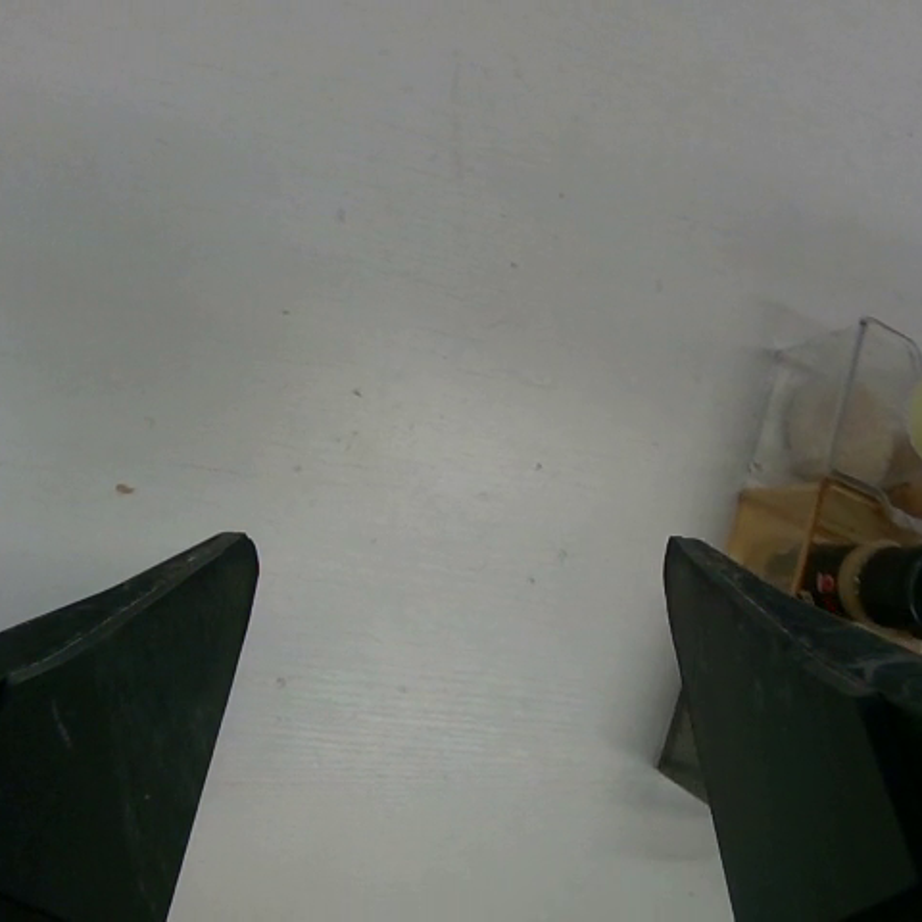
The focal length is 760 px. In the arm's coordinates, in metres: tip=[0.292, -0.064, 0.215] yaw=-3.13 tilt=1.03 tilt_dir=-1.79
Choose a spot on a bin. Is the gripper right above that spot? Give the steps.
Bin: at (844, 385)
Going straight down, the gripper lands at: (315, 547)
Gap right in the picture ~ 0.234 m
Gap up in the picture ~ 0.077 m
Picture right, in the arm's axes = (cos(yaw), sin(yaw)) = (cos(-3.13), sin(-3.13)) = (-1.000, -0.012)
Picture up, in the arm's axes = (-sin(yaw), cos(yaw)) = (0.012, -1.000)
Move = gap right * picture right + gap up * picture up = 0.234 * (-1.000, -0.012) + 0.077 * (0.012, -1.000) = (-0.233, -0.080) m
Goal = tip + move = (0.292, -0.064) + (-0.233, -0.080) = (0.059, -0.144) m
Length of the move = sqrt((-0.233)**2 + (-0.080)**2) = 0.246 m
Lined up (within 0.02 m)? 0.246 >= 0.02, so no
